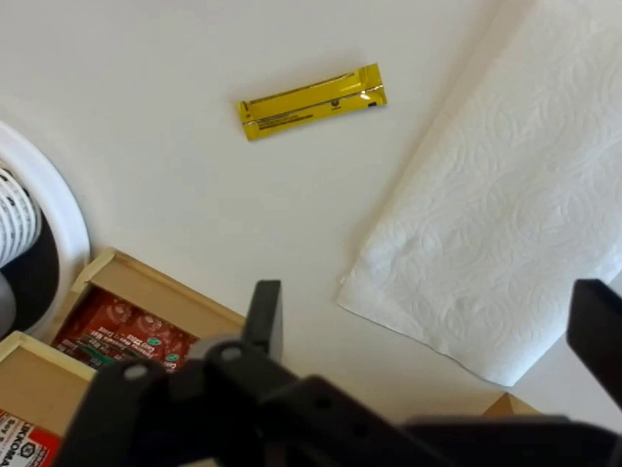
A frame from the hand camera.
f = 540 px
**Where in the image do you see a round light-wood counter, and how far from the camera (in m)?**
I don't see a round light-wood counter.

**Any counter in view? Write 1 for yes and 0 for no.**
1

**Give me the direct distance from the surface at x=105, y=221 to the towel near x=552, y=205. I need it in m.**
0.36 m

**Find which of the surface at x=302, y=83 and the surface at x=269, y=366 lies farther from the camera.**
It would be the surface at x=302, y=83.

